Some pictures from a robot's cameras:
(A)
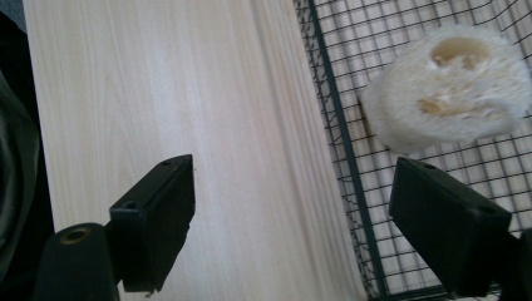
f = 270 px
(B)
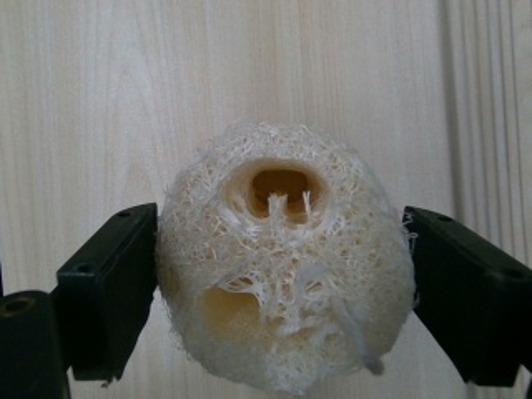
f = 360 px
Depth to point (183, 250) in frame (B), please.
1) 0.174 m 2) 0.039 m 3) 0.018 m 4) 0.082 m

4) 0.082 m

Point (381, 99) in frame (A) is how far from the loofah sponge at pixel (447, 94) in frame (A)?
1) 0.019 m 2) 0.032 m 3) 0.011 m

2) 0.032 m

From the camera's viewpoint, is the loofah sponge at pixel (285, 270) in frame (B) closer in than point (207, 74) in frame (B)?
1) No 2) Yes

2) Yes

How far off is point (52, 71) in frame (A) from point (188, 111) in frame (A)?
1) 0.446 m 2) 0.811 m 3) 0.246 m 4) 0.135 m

4) 0.135 m

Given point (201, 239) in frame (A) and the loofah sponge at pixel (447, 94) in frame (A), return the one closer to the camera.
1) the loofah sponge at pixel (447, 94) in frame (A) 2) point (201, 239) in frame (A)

1) the loofah sponge at pixel (447, 94) in frame (A)

